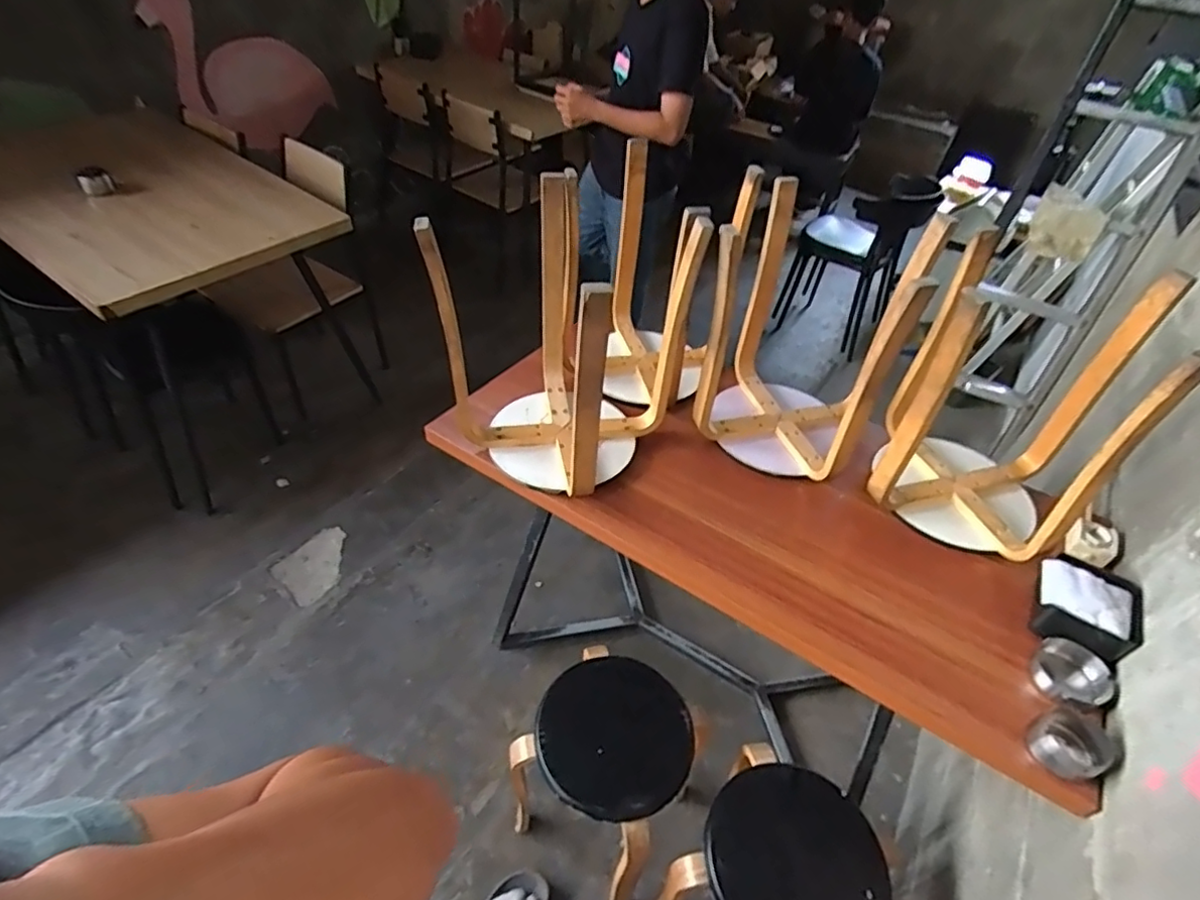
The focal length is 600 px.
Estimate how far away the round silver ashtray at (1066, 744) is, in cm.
79.7
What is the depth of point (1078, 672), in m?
0.845
